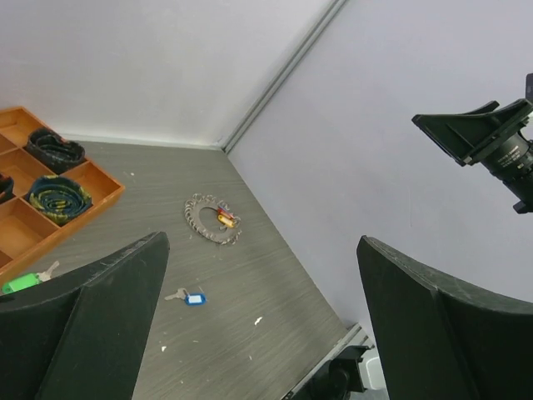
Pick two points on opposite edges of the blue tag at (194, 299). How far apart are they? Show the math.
Real size: about 4.4 cm
Edge pixels: (185, 299), (206, 299)
Apparent size = 206 - 185 = 21 px
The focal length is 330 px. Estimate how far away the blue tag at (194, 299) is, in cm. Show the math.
Distance = focal length * real size / apparent size = 330 * 4.4 / 21 = 69.1 cm
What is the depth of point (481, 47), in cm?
73.4
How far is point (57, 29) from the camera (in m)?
0.579
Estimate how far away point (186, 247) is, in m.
0.748
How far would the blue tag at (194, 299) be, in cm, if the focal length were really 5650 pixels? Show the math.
Distance = focal length * real size / apparent size = 5650 * 4.4 / 21 = 1183.8 cm
